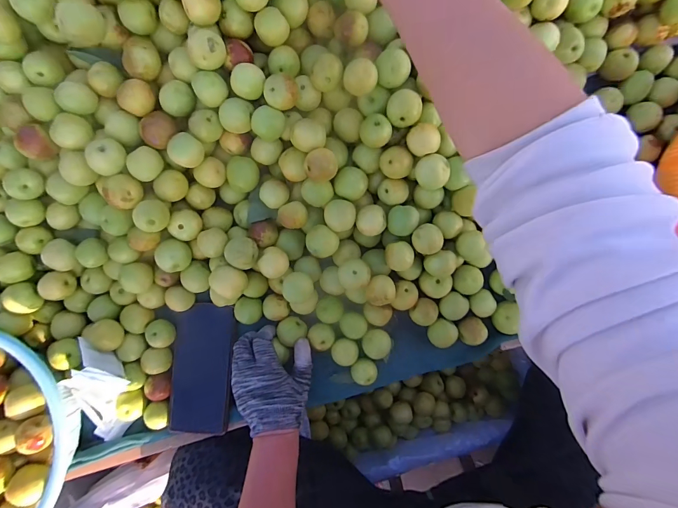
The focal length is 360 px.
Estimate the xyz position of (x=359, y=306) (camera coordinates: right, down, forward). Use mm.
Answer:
(26, 66, 464)

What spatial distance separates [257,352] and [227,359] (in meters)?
0.062

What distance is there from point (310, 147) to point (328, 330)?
22.7 centimetres

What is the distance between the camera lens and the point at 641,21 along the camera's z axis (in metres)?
0.413

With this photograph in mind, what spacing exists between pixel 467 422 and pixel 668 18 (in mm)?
640

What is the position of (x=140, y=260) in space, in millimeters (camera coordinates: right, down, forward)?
(-244, 6, 445)

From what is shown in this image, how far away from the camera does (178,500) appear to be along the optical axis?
0.452 metres

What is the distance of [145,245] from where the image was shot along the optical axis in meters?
0.419

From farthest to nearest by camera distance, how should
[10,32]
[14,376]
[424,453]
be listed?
[424,453] → [14,376] → [10,32]

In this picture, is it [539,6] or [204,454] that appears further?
[204,454]

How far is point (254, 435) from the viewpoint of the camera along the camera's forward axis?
0.449 m

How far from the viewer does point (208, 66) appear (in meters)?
0.356

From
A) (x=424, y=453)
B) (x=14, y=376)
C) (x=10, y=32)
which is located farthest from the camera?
(x=424, y=453)

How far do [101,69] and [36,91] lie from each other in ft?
0.260

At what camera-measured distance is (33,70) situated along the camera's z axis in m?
0.372

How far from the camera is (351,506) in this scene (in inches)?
19.54

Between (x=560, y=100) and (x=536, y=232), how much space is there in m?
0.098

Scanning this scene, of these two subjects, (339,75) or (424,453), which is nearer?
(339,75)

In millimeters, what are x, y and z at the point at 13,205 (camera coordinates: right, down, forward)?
(-371, -56, 409)

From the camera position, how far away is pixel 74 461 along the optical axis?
47.6 centimetres

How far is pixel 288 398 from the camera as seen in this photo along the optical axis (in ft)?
1.432

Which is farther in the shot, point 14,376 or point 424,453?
point 424,453

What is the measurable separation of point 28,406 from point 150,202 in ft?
0.850
